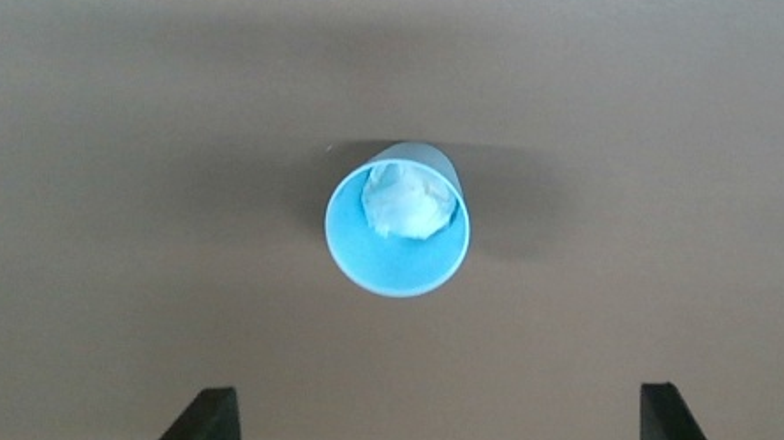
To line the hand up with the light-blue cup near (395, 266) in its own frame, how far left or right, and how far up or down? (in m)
0.040m to the left, then 0.037m down.
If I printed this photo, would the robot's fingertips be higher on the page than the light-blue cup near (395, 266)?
No.
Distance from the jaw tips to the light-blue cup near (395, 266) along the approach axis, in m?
~0.230m.
